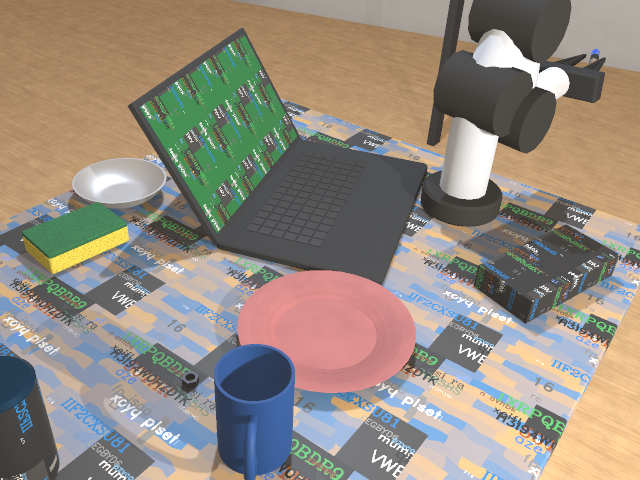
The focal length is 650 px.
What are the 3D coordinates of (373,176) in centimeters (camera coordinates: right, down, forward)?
(8.8, -10.5, 107.5)

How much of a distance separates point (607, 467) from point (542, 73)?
3.175 feet

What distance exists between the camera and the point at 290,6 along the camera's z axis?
14.243ft

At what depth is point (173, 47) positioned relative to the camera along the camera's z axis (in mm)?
3648

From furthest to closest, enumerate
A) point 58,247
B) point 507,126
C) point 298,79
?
point 298,79
point 507,126
point 58,247

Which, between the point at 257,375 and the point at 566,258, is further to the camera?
the point at 566,258

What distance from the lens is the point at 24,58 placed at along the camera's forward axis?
3.390 meters

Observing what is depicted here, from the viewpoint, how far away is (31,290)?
81.4cm

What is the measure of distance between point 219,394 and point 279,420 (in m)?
0.059

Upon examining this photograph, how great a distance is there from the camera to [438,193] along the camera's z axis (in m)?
0.995

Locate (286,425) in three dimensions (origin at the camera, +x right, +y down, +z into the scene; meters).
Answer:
(-0.031, 0.170, 0.599)

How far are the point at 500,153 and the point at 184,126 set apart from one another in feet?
6.983

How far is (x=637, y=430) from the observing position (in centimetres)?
159.1

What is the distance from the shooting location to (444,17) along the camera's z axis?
3.992 metres

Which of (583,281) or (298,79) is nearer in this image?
(583,281)

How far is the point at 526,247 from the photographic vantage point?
2.904 ft

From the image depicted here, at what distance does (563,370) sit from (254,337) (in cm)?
35.7
